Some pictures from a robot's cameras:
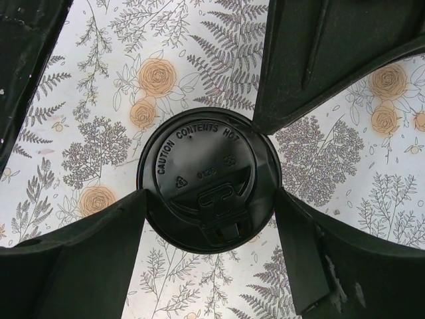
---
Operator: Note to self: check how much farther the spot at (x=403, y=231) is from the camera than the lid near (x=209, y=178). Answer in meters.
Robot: 0.117
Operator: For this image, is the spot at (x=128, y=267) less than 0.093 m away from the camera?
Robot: no
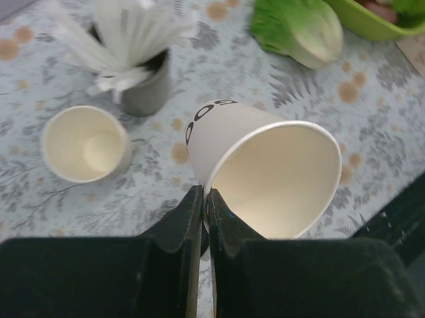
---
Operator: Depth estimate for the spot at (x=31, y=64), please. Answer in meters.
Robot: 0.453
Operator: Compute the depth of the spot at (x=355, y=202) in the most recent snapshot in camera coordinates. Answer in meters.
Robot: 0.527
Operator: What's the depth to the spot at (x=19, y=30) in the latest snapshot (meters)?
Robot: 0.454
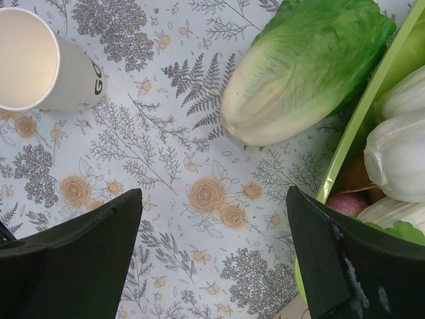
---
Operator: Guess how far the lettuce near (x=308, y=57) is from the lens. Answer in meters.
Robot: 0.228
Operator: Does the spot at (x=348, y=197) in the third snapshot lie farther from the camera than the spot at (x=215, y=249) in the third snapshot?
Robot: no
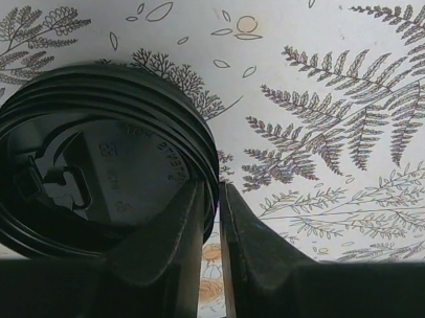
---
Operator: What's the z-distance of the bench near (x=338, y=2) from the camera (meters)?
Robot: 0.146
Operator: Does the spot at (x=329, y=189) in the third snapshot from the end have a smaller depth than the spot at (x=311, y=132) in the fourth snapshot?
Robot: yes
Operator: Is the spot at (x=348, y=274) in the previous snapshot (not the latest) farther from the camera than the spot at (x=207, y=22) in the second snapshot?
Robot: no
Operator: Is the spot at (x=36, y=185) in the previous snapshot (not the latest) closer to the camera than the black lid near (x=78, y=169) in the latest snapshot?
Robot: no
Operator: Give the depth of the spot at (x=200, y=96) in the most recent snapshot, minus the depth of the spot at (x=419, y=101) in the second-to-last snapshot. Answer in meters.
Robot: -0.065
